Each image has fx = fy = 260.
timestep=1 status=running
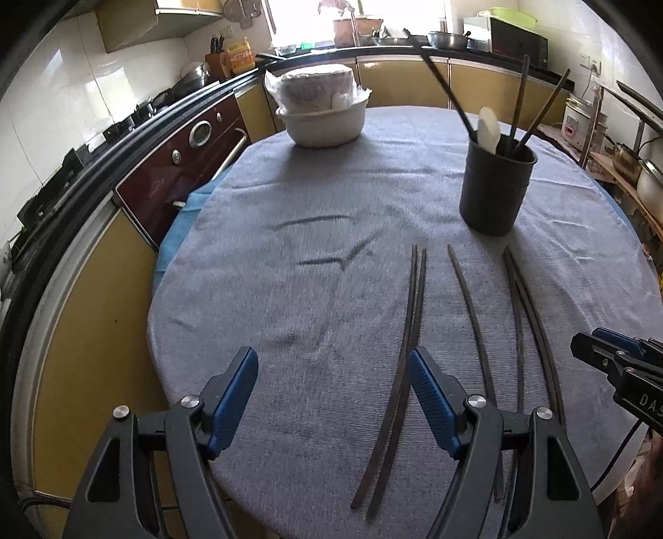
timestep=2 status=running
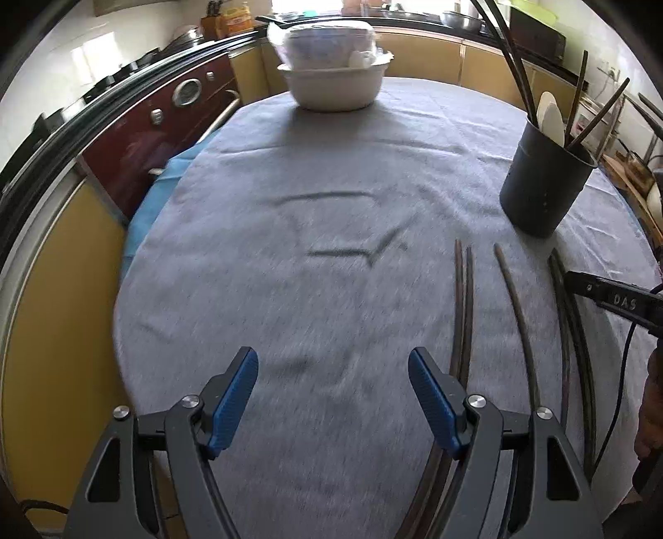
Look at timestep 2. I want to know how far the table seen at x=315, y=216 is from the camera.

22cm

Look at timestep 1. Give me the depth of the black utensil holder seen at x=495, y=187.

20cm

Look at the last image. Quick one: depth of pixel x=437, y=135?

29cm

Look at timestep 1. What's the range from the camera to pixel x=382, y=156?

39cm

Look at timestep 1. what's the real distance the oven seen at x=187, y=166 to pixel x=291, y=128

23cm

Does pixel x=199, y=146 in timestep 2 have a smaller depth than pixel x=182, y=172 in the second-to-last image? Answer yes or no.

yes

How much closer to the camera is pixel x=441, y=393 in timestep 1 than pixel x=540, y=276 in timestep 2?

9cm

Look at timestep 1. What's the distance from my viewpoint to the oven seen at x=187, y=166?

43cm

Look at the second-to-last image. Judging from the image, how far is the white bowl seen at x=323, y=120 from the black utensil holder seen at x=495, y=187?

31cm

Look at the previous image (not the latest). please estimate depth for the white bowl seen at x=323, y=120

37cm

